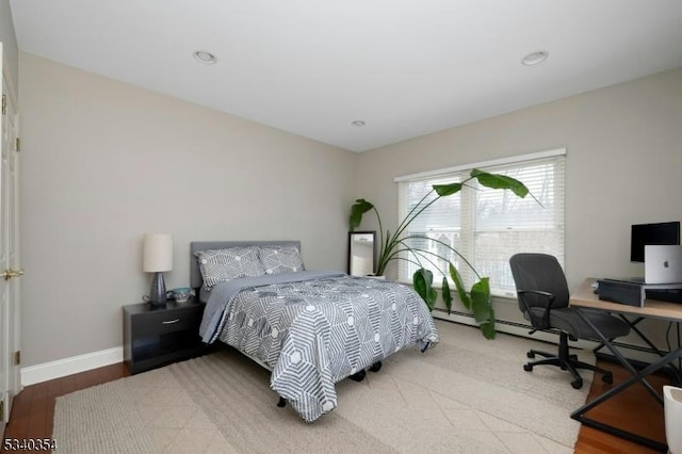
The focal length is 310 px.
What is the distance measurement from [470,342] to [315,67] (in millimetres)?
3099

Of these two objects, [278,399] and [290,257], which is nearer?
[278,399]

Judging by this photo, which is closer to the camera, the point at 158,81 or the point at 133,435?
the point at 133,435

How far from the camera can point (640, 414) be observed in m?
2.00

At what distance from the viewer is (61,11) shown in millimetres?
1998

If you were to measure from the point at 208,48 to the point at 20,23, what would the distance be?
1186mm

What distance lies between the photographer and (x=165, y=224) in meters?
3.12

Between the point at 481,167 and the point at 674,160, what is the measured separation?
1588 mm

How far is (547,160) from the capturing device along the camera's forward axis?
331 centimetres

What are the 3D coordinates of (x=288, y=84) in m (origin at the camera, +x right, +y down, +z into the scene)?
(-0.50, -1.34, 2.93)

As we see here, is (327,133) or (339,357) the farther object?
(327,133)

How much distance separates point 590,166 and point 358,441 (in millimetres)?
3207

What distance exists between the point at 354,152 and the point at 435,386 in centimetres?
380

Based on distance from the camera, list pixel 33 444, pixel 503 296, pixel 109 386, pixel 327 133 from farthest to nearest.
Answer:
pixel 327 133 → pixel 503 296 → pixel 109 386 → pixel 33 444

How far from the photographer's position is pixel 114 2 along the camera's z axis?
1922 mm

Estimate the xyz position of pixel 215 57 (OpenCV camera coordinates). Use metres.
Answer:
(-1.00, -1.36, 2.49)

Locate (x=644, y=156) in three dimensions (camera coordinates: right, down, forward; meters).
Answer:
(2.67, -0.62, 2.75)

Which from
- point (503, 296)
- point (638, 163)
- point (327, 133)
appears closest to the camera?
point (638, 163)

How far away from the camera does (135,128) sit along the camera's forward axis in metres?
2.96

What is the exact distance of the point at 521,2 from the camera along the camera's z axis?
1893mm

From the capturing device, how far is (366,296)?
2494 millimetres

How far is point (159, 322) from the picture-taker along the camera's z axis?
264 centimetres

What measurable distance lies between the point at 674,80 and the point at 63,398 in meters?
5.34
